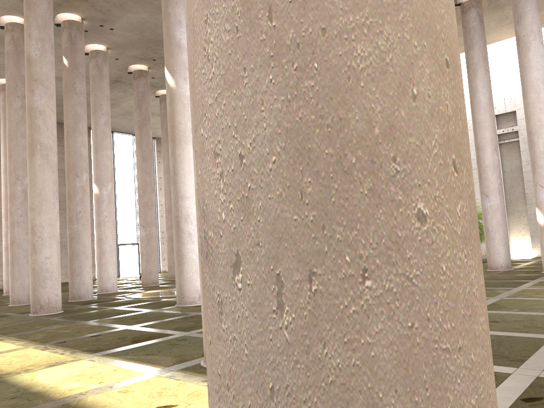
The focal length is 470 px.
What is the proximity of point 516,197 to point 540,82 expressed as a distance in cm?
978

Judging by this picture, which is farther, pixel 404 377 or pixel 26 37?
pixel 26 37

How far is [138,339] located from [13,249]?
1074 cm

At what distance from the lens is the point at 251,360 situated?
1082 mm

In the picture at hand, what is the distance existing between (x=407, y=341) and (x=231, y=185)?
20.9 inches

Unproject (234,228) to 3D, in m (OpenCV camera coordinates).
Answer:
(-0.09, 0.06, 1.13)

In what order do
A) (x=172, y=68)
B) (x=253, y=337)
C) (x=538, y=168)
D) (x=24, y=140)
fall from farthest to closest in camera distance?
(x=24, y=140) > (x=538, y=168) > (x=172, y=68) > (x=253, y=337)

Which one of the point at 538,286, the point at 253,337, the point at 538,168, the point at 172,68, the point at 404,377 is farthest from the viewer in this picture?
the point at 538,168

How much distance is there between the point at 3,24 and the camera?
17561mm

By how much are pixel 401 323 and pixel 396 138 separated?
1.32 ft

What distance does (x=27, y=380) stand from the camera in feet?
19.4

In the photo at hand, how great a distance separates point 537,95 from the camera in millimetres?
15309

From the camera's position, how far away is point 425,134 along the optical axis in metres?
1.08

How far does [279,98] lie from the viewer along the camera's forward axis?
107 centimetres

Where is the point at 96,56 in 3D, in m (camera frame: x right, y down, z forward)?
(-7.49, -6.31, 20.09)

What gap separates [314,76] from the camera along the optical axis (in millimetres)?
1055

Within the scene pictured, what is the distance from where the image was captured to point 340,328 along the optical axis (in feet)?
3.29

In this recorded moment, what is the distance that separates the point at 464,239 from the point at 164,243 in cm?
3636

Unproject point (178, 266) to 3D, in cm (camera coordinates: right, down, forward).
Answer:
(-258, 172, 1296)

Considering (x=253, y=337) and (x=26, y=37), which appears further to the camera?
(x=26, y=37)

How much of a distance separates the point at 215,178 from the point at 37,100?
14279 mm

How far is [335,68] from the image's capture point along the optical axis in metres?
1.05

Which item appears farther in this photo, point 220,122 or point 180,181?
point 180,181
